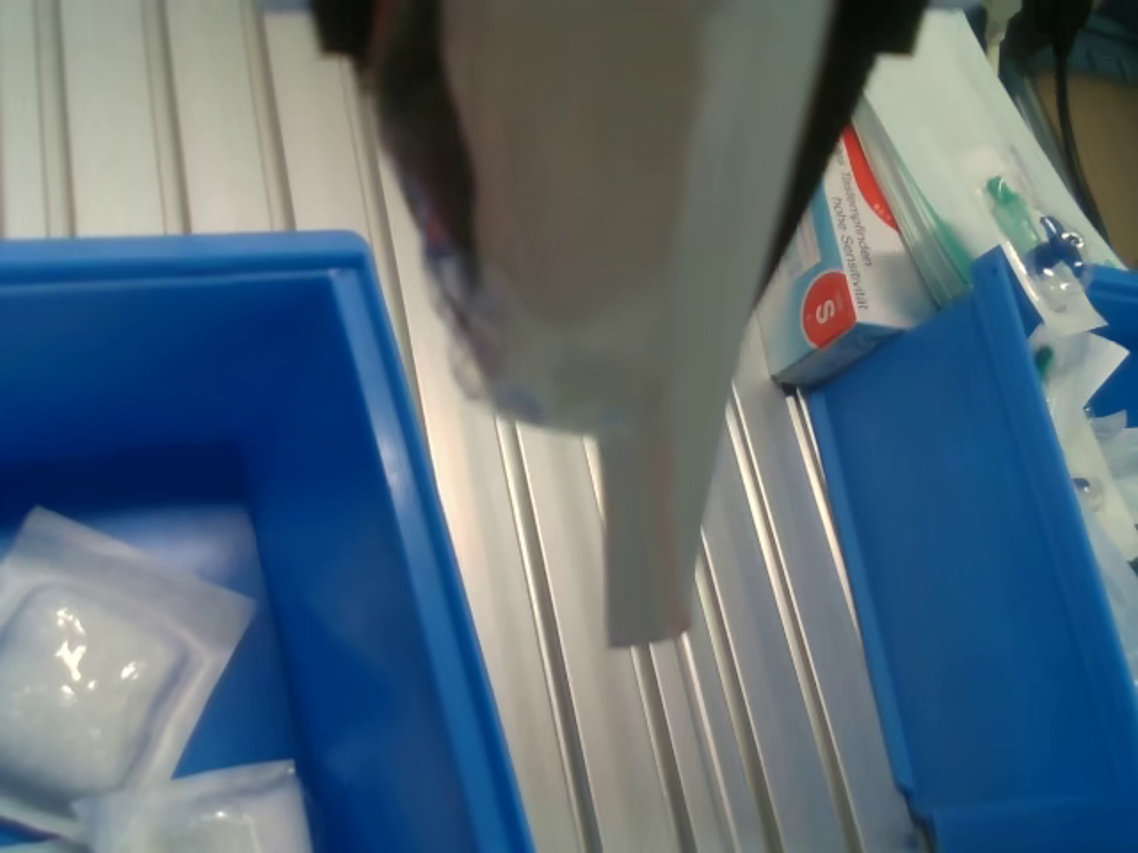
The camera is 15 in above the table.
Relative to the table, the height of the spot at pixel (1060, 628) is 4 in.
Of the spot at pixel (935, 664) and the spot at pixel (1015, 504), the spot at pixel (1015, 504) is higher.
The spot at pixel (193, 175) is 0 in above the table.
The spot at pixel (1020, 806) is 2 in above the table.
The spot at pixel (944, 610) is 2 in above the table.
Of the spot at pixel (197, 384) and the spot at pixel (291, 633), the spot at pixel (291, 633) is lower.
